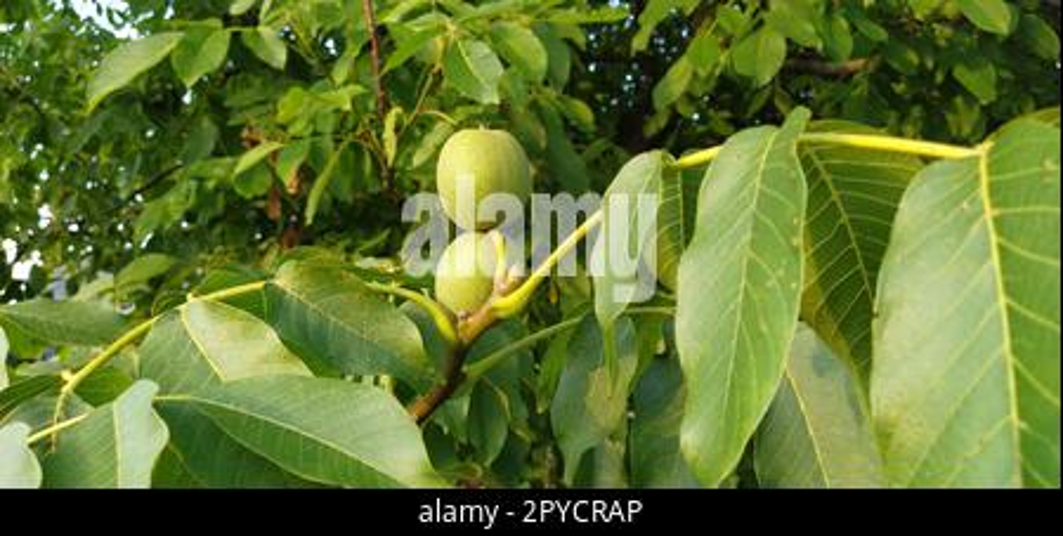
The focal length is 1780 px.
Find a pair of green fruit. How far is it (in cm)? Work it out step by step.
Location: (475, 244)
Endpoints: (459, 315), (490, 131)
Span in pixels = sqrt((490 - 459)^2 + (315 - 131)^2) = 187 px
Actual span: about 8.9 cm
Depth = focal length * actual span / span in pixels = 1780 * 8.9 / 187 = 84.7 cm
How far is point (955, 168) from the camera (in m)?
0.575
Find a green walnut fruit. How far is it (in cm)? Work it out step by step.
Location: (480, 173)
Endpoints: (445, 211), (513, 138)
Span in pixels = sqrt((513 - 445)^2 + (211 - 138)^2) = 100 px
Actual span: about 4.8 cm
Depth = focal length * actual span / span in pixels = 1780 * 4.8 / 100 = 85.4 cm
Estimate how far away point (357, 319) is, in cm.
76.3
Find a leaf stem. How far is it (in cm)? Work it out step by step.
Location: (849, 142)
Endpoints: (674, 164), (976, 149)
Span in pixels = sqrt((976 - 674)^2 + (164 - 149)^2) = 302 px
Actual span: about 10.7 cm
Depth = focal length * actual span / span in pixels = 1780 * 10.7 / 302 = 63.1 cm
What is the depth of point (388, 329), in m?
0.761
